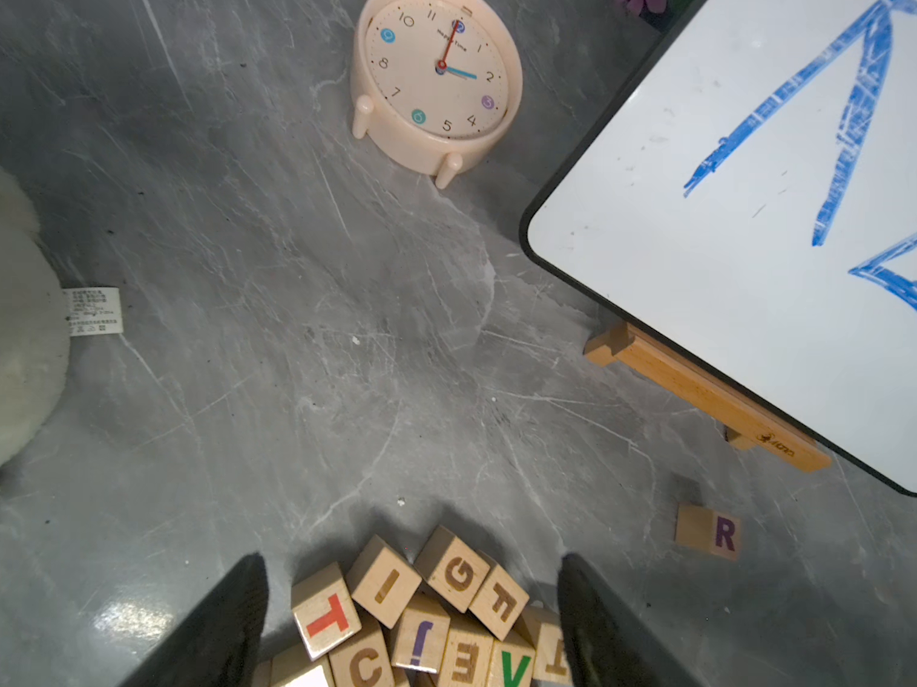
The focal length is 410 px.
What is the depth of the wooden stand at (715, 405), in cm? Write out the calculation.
Actual size ≈ 19.5 cm
Edges: (599, 335), (820, 469)
Size in the image = √((820 − 599)² + (469 − 335)²) = 258 px
Depth = focal length × actual size ÷ size in the image = 410 × 19.5 ÷ 258 = 31.0 cm
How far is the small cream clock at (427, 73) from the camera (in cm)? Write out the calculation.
Actual size ≈ 11.9 cm
Edges: (356, 30), (511, 123)
Size in the image = √((511 − 356)² + (123 − 30)²) = 181 px
Depth = focal length × actual size ÷ size in the image = 410 × 11.9 ÷ 181 = 27.0 cm
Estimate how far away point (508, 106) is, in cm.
29.7
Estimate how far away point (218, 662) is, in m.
0.063
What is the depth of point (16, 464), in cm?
21.1
